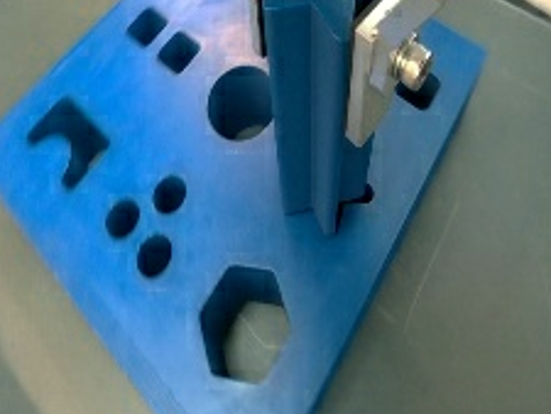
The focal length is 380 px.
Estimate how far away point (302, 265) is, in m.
0.19
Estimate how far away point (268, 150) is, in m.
0.22
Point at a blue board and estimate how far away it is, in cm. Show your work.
Pixel: (126, 167)
Edge pixels: (33, 91), (378, 277)
Apparent size = √((378 − 33)² + (277 − 91)²) = 392 px
Physical size ≈ 23.3 cm
Depth = focal length × physical size ÷ apparent size = 380 × 23.3 ÷ 392 = 22.6 cm
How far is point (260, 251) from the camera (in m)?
0.20
